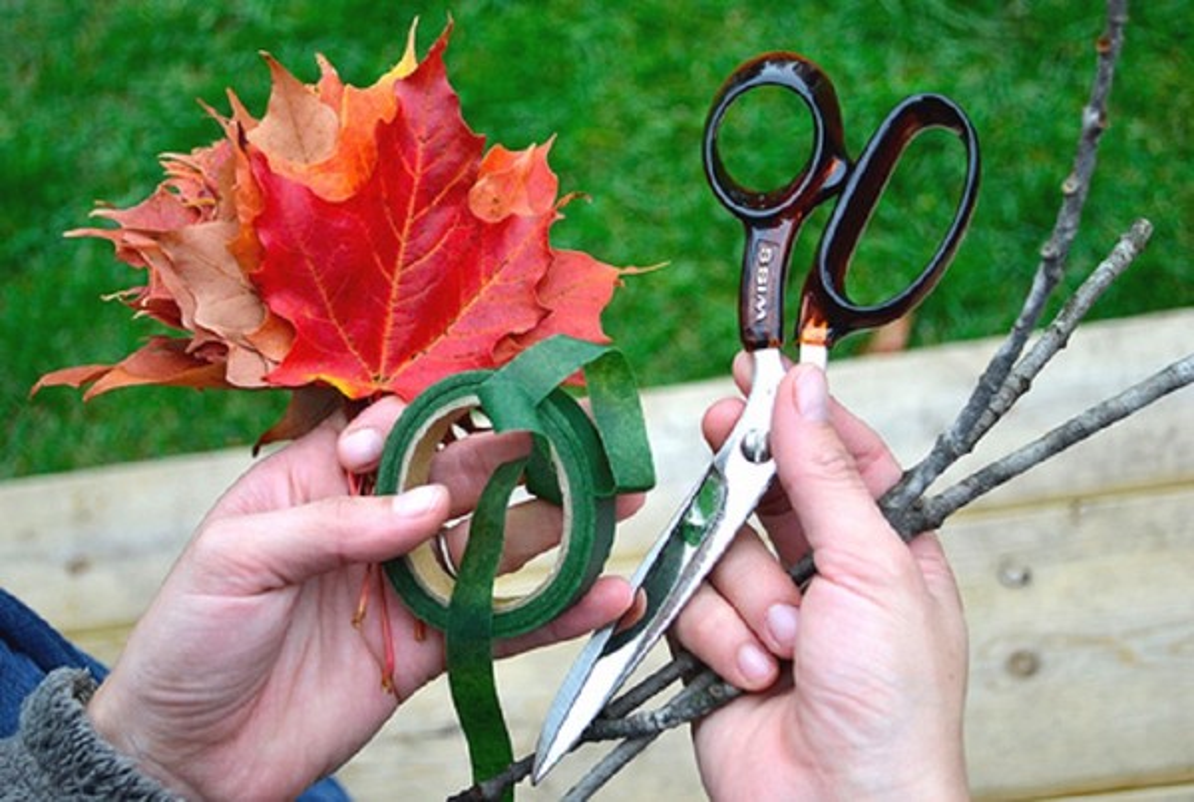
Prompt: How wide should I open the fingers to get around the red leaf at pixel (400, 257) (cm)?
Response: ~9.4 centimetres.

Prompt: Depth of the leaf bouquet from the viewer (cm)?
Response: ~56.8 centimetres.

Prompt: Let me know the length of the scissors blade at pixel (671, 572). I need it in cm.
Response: ~12.6 centimetres.

